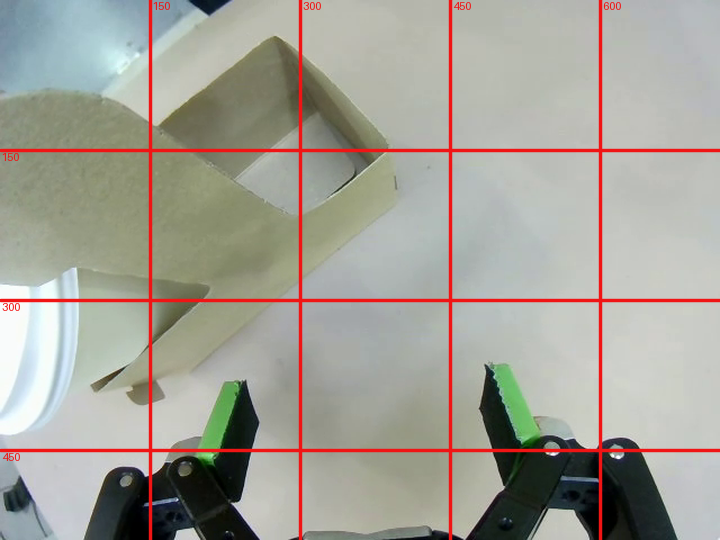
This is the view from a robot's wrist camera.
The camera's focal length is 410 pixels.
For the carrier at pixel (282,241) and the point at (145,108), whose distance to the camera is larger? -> the point at (145,108)
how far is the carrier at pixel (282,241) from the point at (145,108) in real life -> 208 millimeters
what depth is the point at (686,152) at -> 220 millimeters
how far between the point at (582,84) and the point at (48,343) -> 325 millimeters
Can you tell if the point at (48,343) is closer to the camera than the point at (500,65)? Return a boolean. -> true
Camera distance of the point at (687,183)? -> 219 millimeters
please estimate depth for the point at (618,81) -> 232 millimeters
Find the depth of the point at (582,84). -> 236 millimeters
